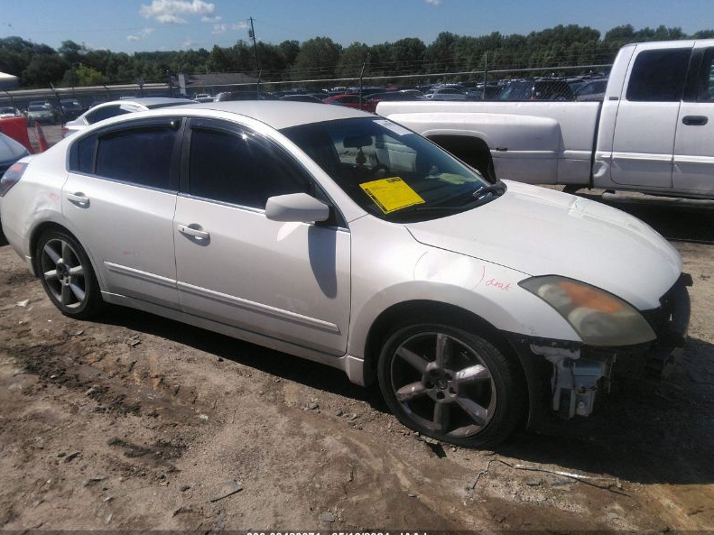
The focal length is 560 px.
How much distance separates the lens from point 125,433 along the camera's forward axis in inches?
113

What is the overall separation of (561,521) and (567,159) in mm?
4813

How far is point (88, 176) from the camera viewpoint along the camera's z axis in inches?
150

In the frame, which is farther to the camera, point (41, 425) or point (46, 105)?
point (46, 105)

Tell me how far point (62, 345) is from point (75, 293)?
419mm

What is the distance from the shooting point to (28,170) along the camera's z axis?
4.17 metres

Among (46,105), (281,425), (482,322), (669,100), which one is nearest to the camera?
(482,322)

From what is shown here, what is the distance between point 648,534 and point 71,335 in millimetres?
3720

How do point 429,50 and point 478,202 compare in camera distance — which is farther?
point 429,50

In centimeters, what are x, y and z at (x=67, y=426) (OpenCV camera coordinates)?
(-154, 84, 294)

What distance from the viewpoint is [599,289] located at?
7.89 feet

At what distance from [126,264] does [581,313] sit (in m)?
2.76

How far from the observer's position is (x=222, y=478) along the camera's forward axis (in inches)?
99.4

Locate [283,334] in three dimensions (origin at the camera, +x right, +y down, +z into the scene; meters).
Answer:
(-0.40, 0.37, 3.06)

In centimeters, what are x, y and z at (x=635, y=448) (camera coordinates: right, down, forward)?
(134, 87, 270)

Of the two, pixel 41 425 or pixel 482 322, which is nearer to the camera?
pixel 482 322

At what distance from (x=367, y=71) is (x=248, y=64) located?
2298 inches

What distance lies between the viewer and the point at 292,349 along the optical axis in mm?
3091

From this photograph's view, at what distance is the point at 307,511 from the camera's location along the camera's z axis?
2331 millimetres

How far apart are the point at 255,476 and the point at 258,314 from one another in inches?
35.1

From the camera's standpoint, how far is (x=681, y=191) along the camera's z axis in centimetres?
587

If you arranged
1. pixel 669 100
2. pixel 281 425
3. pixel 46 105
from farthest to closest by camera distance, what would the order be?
1. pixel 46 105
2. pixel 669 100
3. pixel 281 425

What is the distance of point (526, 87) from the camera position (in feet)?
28.3
